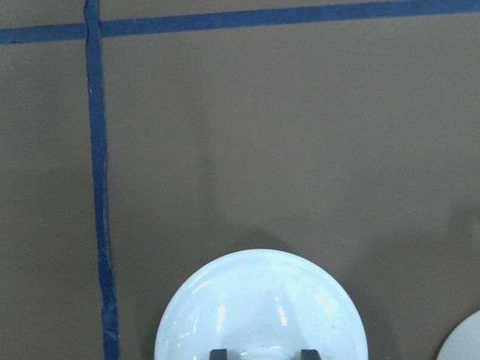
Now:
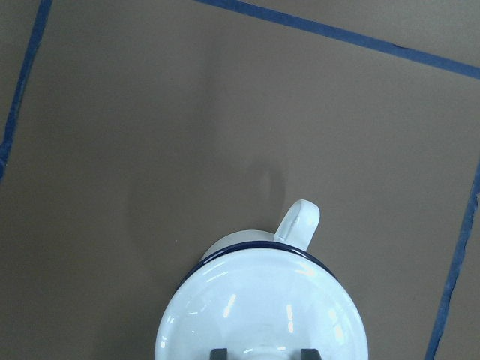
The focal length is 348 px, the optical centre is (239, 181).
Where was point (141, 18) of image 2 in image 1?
[232, 72]
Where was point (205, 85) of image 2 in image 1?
[347, 131]
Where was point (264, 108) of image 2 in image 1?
[435, 133]
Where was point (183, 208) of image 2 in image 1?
[376, 304]
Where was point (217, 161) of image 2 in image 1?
[399, 226]
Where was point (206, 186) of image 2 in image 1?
[397, 264]
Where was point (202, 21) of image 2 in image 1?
[313, 48]
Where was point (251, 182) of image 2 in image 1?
[454, 237]
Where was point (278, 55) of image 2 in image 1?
[428, 57]
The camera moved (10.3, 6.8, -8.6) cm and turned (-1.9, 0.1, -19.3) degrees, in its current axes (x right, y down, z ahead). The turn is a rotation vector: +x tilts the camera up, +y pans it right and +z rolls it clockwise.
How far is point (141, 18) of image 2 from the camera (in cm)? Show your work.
Match in image 1: (232, 72)
Lens distortion: small
Corrected for the turn = (232, 72) rotated by (1.9, -0.1, 19.3) degrees = (270, 63)
Shift in x = 270 - 141 = 129 px
Pixels from centre = 270 - 239 = 31 px
Depth = (focal length × move right - pixels from centre × move ahead) / shift = (348 × 10.3 - 31 × (-8.6)) / 129 = (3584.4 - (-266.6)) / 129 = 3851 / 129 = 29.9 cm
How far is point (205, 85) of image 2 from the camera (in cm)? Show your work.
Match in image 1: (347, 131)
Lens distortion: small
Corrected for the turn = (347, 131) rotated by (1.9, -0.1, 19.3) degrees = (359, 158)
Shift in x = 359 - 205 = 154 px
Pixels from centre = 359 - 239 = 120 px
Depth = (focal length × move right - pixels from centre × move ahead) / shift = (348 × 10.3 - 120 × (-8.6)) / 154 = (3584.4 - (-1032)) / 154 = 4616.4 / 154 = 30.0 cm
